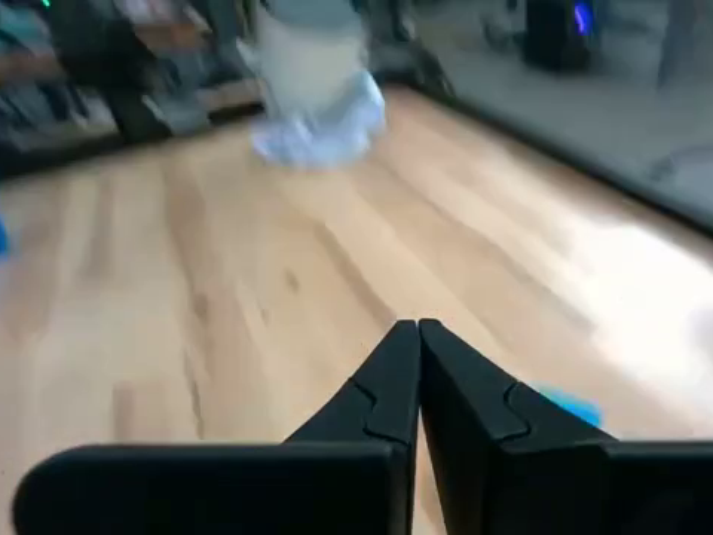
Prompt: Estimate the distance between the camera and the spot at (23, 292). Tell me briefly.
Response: Somewhere near 40.5 centimetres.

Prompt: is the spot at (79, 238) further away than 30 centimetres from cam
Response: yes

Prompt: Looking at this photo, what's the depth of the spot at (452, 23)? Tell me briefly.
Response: Estimated at 458.1 centimetres.

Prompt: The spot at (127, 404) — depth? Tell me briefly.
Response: Its depth is about 29.3 centimetres.

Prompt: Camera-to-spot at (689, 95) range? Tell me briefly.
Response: About 280.6 centimetres from the camera.

